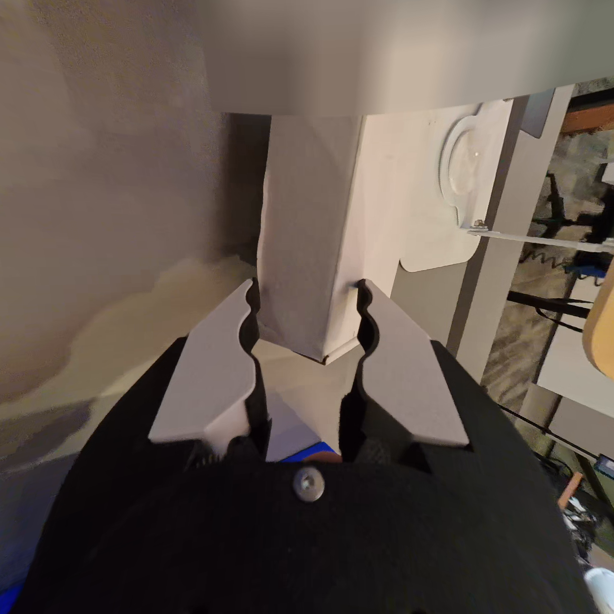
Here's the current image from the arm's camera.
(1) Depth reading at the box at (299, 232)? Measure in cm.
Solution: 12.9
(2) Depth reading at the surface at (497, 123)? Measure in cm.
Solution: 29.4
(3) Depth reading at the surface at (552, 346)? Measure in cm.
Solution: 360.7
(4) Depth reading at the surface at (462, 150)? Measure in cm.
Solution: 26.5
(5) Depth reading at the surface at (110, 85)? Measure in cm.
Solution: 12.3
(6) Depth reading at the surface at (312, 223)? Measure in cm.
Solution: 12.5
